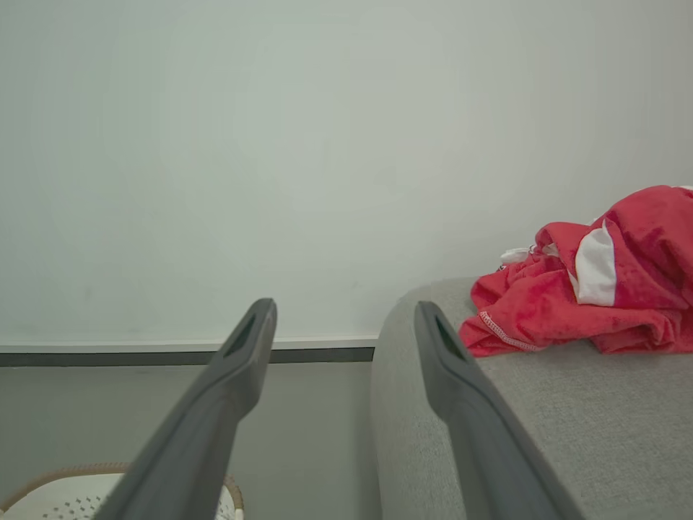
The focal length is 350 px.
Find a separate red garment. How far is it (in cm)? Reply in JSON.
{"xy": [624, 280], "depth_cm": 26.8}
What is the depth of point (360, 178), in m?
0.646
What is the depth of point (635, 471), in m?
0.212
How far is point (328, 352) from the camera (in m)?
0.823
